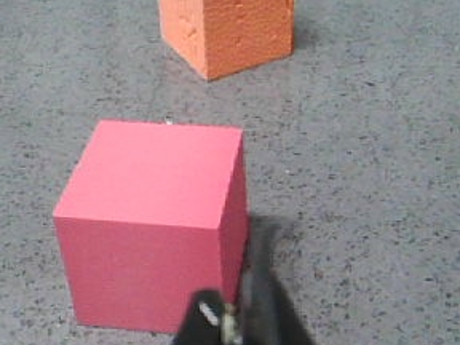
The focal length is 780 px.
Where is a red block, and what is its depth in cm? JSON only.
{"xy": [150, 214], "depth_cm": 28.2}
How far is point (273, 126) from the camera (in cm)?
42.2
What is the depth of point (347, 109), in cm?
43.3
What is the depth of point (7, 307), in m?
0.329
